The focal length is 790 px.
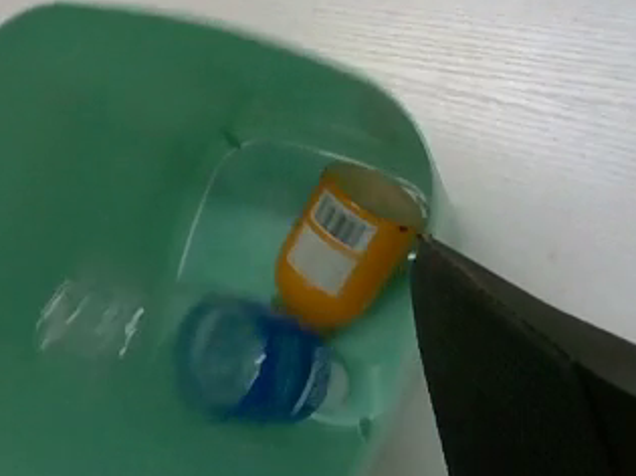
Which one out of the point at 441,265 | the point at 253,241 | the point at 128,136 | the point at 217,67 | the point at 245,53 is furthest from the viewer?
the point at 253,241

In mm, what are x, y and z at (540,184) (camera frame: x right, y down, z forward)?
(134, -34, 505)

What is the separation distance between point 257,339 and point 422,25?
0.237 meters

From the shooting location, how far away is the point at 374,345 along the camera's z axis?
519mm

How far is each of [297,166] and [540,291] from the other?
0.170 meters

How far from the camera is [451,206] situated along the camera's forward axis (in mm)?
511

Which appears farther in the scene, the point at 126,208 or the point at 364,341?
the point at 364,341

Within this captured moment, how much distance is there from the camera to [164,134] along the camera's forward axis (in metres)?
0.455

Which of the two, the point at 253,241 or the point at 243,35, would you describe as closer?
the point at 243,35

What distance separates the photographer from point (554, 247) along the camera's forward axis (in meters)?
0.502

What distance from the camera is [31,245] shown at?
389 millimetres

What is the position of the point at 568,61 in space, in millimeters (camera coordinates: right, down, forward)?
(153, -110, 503)

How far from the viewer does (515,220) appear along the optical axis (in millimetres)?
508

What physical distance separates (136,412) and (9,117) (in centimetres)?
17.5

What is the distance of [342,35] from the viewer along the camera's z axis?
0.536 metres

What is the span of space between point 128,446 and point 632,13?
15.16 inches

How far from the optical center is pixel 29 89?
1.116 ft
